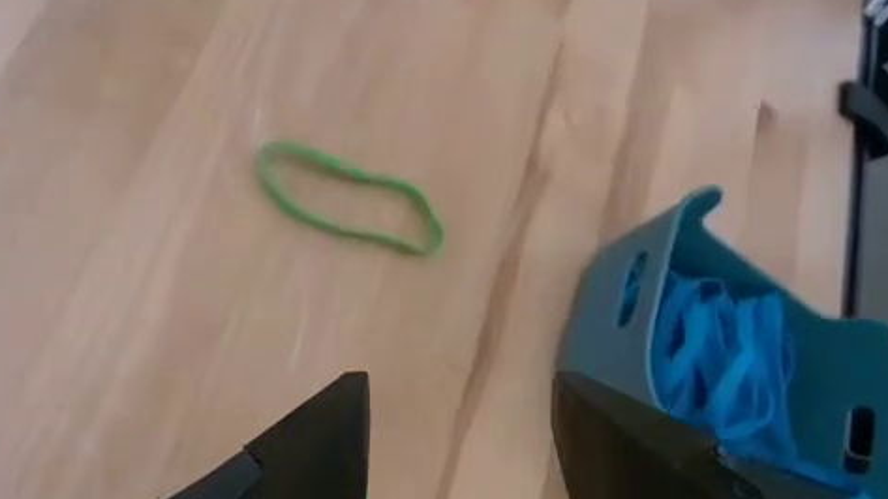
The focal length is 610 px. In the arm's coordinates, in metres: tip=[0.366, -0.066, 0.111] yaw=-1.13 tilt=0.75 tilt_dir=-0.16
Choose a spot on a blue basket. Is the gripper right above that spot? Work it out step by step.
Blue basket: pixel (853, 355)
Spot straight below the gripper: (281, 433)
Offset right in the image ≈ 0.259 m
Offset up in the image ≈ 0.036 m
Image right, in the arm's axes = (cos(yaw), sin(yaw)) = (cos(-1.13), sin(-1.13)) = (0.427, -0.904)
Image up, in the arm's axes = (-sin(yaw), cos(yaw)) = (0.904, 0.427)
Move = offset right × image right + offset up × image up = 0.259 × (0.427, -0.904) + 0.036 × (0.904, 0.427) = (0.143, -0.219) m
New position = tip + move = (0.366, -0.066) + (0.143, -0.219) = (0.509, -0.285) m
Length of the move = √(0.143² + (-0.219)²) = 0.262 m
Lined up (within 0.02 m)? 0.262 ≥ 0.02, so no
